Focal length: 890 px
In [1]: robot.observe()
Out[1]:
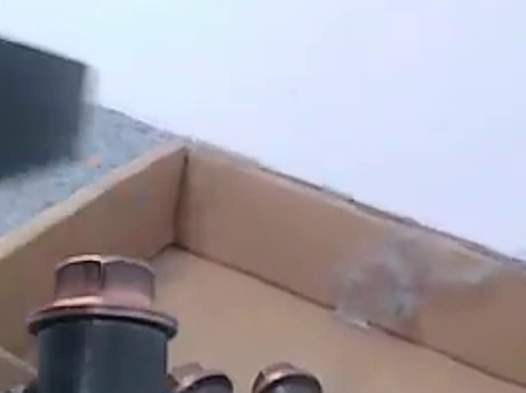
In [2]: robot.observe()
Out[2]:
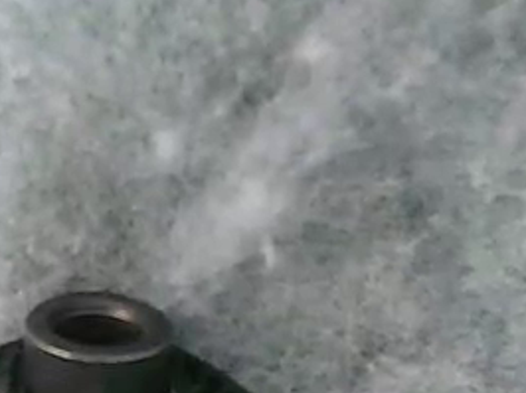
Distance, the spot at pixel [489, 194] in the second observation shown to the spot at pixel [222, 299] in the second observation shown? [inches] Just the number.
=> 1.4
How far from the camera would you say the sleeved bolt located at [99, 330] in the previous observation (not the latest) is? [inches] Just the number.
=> 4.3
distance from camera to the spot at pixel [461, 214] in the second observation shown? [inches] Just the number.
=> 4.5
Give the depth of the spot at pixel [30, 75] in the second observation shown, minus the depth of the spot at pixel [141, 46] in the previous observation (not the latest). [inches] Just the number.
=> -13.6
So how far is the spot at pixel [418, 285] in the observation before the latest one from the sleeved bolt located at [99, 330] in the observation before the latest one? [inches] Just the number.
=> 8.2
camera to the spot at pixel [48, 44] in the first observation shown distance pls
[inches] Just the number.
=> 18.4
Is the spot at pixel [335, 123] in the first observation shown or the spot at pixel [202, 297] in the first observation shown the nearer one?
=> spot at pixel [202, 297] in the first observation shown
